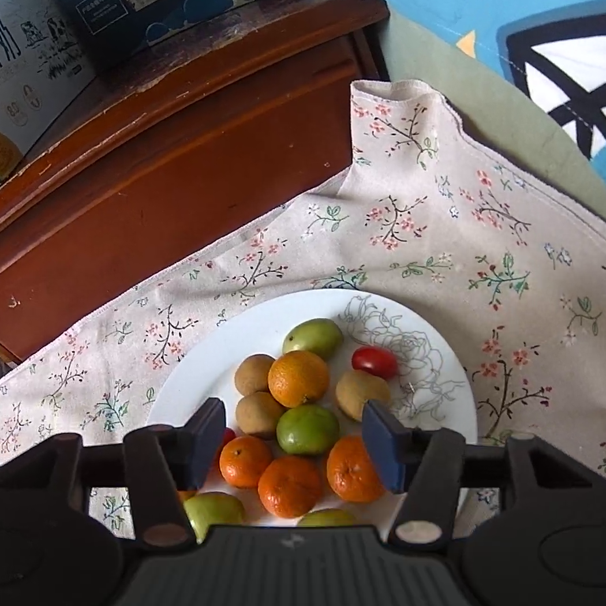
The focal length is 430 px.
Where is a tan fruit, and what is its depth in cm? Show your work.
Pixel: (356, 386)
Endpoints: (338, 406), (380, 378)
Size in pixels = sqrt((380 - 338)**2 + (406 - 378)**2) = 50 px
Real size ~ 2.7 cm
Depth = focal length * real size / size in pixels = 430 * 2.7 / 50 = 23.2 cm
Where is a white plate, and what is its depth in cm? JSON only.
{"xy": [433, 397], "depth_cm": 21.8}
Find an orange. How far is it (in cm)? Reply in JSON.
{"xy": [289, 485], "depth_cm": 20.0}
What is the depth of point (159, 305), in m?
0.354
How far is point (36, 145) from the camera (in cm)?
30.5
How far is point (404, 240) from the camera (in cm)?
30.8
